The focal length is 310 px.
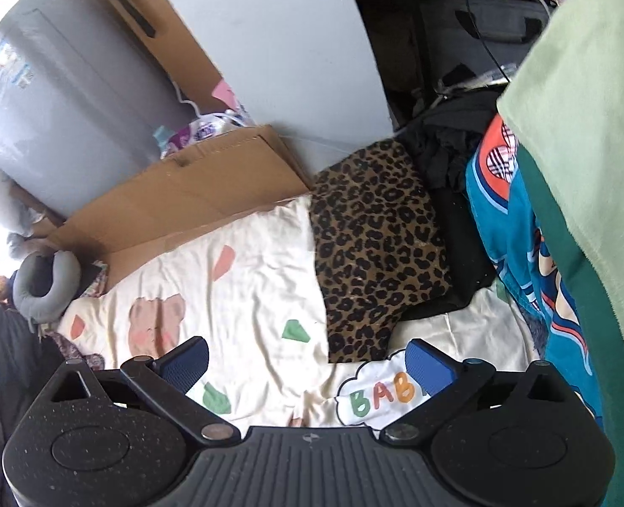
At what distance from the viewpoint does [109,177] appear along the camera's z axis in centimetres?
66.7

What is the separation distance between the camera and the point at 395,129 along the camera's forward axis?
578 mm

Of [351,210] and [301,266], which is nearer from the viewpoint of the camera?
[351,210]

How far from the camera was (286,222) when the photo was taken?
64.6 centimetres

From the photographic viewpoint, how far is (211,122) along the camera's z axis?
587 mm

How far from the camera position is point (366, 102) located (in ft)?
1.678

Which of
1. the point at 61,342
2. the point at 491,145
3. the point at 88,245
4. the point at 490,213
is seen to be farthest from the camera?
the point at 88,245

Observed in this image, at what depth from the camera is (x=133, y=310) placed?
28.12 inches

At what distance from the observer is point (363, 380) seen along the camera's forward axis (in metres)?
0.459

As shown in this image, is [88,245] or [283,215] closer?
[283,215]

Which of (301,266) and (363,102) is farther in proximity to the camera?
(301,266)

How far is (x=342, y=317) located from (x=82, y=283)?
0.840 meters

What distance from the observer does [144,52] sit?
63.1 centimetres

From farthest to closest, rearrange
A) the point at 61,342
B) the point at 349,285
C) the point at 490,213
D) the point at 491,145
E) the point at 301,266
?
the point at 61,342 > the point at 301,266 > the point at 349,285 > the point at 490,213 > the point at 491,145

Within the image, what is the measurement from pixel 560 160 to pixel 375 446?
26.5 cm

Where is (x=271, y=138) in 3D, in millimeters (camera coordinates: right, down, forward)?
(-73, -206, 534)

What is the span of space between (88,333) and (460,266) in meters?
0.950

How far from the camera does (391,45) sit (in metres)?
0.629

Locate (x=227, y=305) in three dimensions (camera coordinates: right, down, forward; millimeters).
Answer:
(-173, 105, 621)

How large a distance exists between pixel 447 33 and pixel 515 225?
471 mm

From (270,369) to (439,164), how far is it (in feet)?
1.550

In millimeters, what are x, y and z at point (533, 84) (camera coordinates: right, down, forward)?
(196, -154, 198)

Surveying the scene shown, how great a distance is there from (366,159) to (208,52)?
0.334 metres
